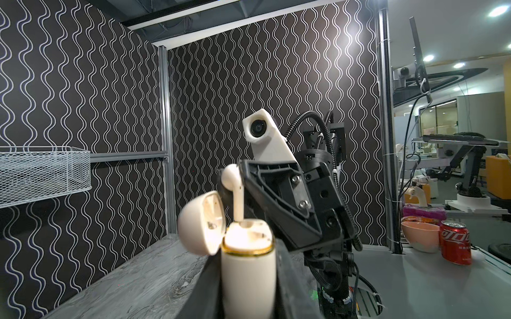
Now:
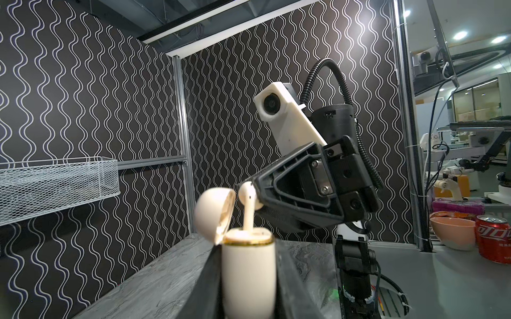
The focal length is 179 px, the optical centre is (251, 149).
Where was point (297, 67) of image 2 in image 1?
[287, 70]
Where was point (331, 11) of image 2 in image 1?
[322, 19]
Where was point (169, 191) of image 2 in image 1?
[147, 187]
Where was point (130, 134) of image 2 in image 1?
[106, 124]
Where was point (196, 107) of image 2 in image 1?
[181, 101]
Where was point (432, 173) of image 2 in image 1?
[405, 180]
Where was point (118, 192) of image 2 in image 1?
[89, 187]
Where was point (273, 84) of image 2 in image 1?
moved
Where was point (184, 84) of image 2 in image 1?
[170, 77]
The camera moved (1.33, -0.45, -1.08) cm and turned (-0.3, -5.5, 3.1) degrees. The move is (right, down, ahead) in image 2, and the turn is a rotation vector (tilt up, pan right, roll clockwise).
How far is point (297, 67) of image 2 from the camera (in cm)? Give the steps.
Match in image 1: (287, 70)
Lens distortion: small, but non-square pixels can throw off triangulation
Estimated depth ~ 78.2 cm
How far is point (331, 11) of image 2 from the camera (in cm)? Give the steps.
Match in image 1: (322, 19)
Lens distortion: small, but non-square pixels can throw off triangulation
Estimated depth ~ 72.8 cm
